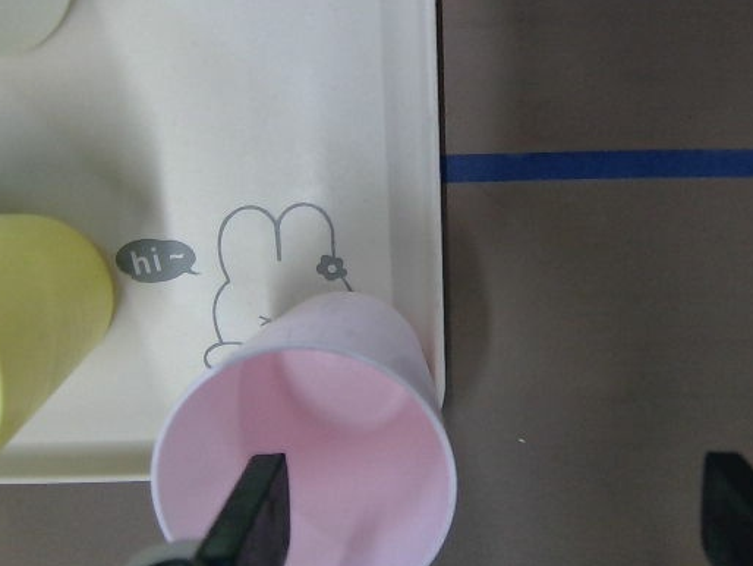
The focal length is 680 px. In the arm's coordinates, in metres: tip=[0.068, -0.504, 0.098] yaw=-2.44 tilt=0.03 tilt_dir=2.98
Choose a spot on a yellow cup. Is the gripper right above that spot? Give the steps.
Yellow cup: at (34, 308)
Going straight down, the gripper lands at: (478, 339)
Offset right in the image ≈ -0.127 m
Offset up in the image ≈ 0.031 m
Image right, in the arm's axes = (cos(yaw), sin(yaw)) = (cos(-2.44), sin(-2.44)) = (-0.764, -0.645)
Image up, in the arm's axes = (-sin(yaw), cos(yaw)) = (0.645, -0.764)
Move = offset right × image right + offset up × image up = -0.127 × (-0.764, -0.645) + 0.031 × (0.645, -0.764) = (0.117, 0.058) m
Target = tip + move = (0.068, -0.504) + (0.117, 0.058) = (0.185, -0.446) m
Length of the move = √(0.117² + 0.058²) = 0.131 m
Lined up (within 0.02 m)? 0.131 ≥ 0.02, so no
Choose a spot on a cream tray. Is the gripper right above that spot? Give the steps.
Cream tray: at (345, 60)
Going straight down, the gripper lands at: (478, 339)
Offset right in the image ≈ -0.045 m
Offset up in the image ≈ 0.102 m
Image right, in the arm's axes = (cos(yaw), sin(yaw)) = (cos(-2.44), sin(-2.44)) = (-0.764, -0.645)
Image up, in the arm's axes = (-sin(yaw), cos(yaw)) = (0.645, -0.764)
Move = offset right × image right + offset up × image up = -0.045 × (-0.764, -0.645) + 0.102 × (0.645, -0.764) = (0.100, -0.049) m
Target = tip + move = (0.068, -0.504) + (0.100, -0.049) = (0.168, -0.553) m
Length of the move = √(0.100² + (-0.049)²) = 0.111 m
Lined up (within 0.02 m)? 0.111 ≥ 0.02, so no
